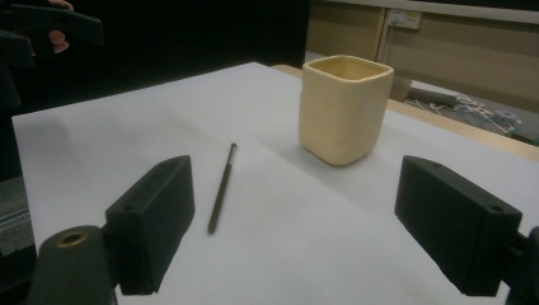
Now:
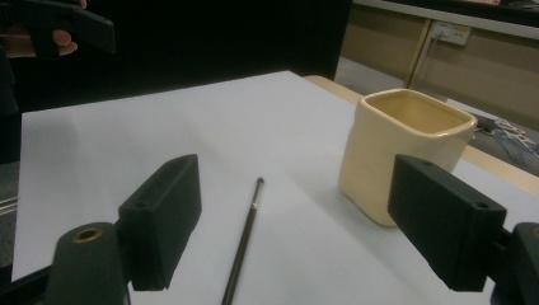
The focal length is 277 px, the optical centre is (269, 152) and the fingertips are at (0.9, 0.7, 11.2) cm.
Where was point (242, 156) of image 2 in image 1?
[217, 130]
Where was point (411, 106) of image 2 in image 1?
[349, 69]
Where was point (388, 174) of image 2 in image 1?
[332, 120]
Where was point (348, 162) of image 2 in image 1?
[303, 119]
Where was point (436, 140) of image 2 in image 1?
[362, 85]
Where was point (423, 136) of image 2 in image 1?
[350, 82]
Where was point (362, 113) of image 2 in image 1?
[307, 75]
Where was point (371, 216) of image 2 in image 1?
[328, 161]
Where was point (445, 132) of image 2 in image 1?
[368, 78]
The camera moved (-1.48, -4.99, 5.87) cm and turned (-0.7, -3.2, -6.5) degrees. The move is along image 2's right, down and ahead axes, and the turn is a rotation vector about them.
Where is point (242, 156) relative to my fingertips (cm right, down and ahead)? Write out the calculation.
Same point in image 1: (217, 130)
Lens distortion: small
Without the rotation = (217, 130) rotated by (0.7, 3.2, 6.5) degrees = (236, 122)
Disparity in y = 122 − 156 = -34 px
Pixels from centre = 122 − 152 = -30 px
Depth = (focal length × move down − pixels from centre × move ahead) ÷ disparity = (277 × (-4.99) − (-30) × 5.87) ÷ (-34) = (-1382.23 − (-176.1)) ÷ (-34) = -1206.13 ÷ (-34) = 35.5 cm
Right of the camera = (x − centre x) × depth ÷ focal length = (242 − 269) × 35.5 ÷ 277 = -3.5 cm
Down from the camera = (y − centre y) × depth ÷ focal length = (156 − 152) × 35.5 ÷ 277 = 0.5 cm
Offset = (right, down, depth) − fingertips = (-3.5, 0.5, 35.5) − (0.9, 0.7, 11.2) = (-4.4, -0.2, 24.3) cm
Would closing now pinch that exact spot? no
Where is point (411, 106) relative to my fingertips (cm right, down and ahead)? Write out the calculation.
Same point in image 1: (349, 69)
Lens distortion: small
Without the rotation = (349, 69) rotated by (0.7, 3.2, 6.5) degrees = (376, 74)
Disparity in x = 376 − 411 = -35 px
Pixels from centre = 376 − 269 = 107 px
Depth = (focal length × move right − pixels from centre × move ahead) ÷ disparity = (277 × (-1.48) − 107 × 5.87) ÷ (-35) = (-409.96 − 628.09) ÷ (-35) = -1038.05 ÷ (-35) = 29.7 cm
Right of the camera = (x − centre x) × depth ÷ focal length = (411 − 269) × 29.7 ÷ 277 = 15.2 cm
Down from the camera = (y − centre y) × depth ÷ focal length = (106 − 152) × 29.7 ÷ 277 = -4.9 cm
Offset = (right, down, depth) − fingertips = (15.2, -4.9, 29.7) − (0.9, 0.7, 11.2) = (14.3, -5.6, 18.5) cm
Would closing now pinch that exact spot? no
